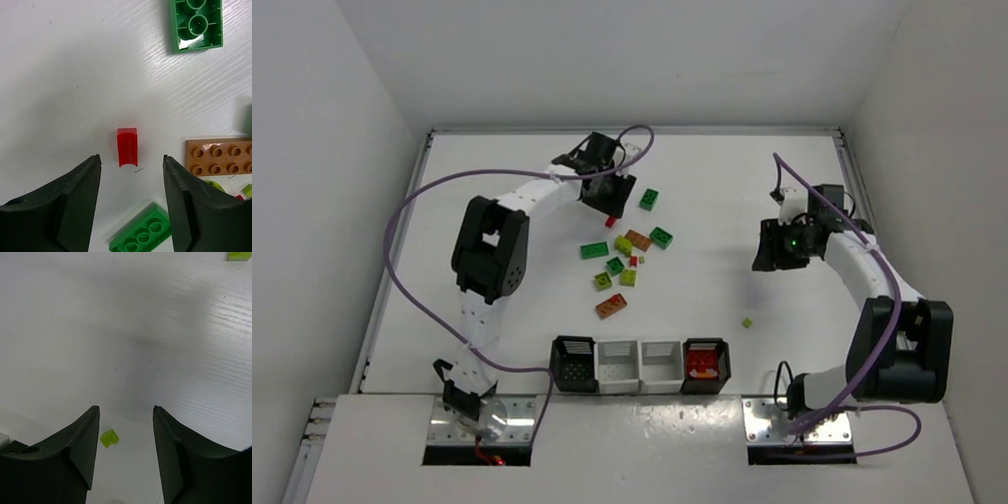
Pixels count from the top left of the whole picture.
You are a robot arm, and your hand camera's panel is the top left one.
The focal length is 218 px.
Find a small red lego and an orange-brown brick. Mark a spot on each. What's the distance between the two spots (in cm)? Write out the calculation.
Small red lego: pixel (127, 147), depth ≈ 17.8 cm
Orange-brown brick: pixel (223, 156), depth ≈ 18.6 cm
Difference in the image plane ≈ 8.2 cm
Depth difference = 18.6 − 17.8 = 0.8 cm
Distance = √(difference in the image plane² + depth difference²) = √(8.2² + 0.8²) = 8.2 cm
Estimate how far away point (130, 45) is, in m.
0.164
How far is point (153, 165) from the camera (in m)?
0.195
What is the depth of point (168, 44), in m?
0.165
